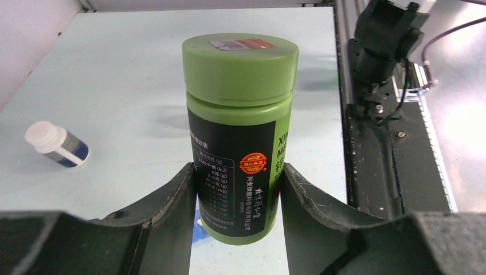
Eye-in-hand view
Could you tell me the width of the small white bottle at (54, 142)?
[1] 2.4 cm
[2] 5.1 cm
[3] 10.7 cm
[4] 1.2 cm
2
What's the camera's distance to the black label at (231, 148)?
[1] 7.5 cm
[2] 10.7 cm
2
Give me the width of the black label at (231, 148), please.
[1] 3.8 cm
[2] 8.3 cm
1
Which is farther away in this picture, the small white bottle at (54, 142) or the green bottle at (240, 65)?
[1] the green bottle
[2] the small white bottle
2
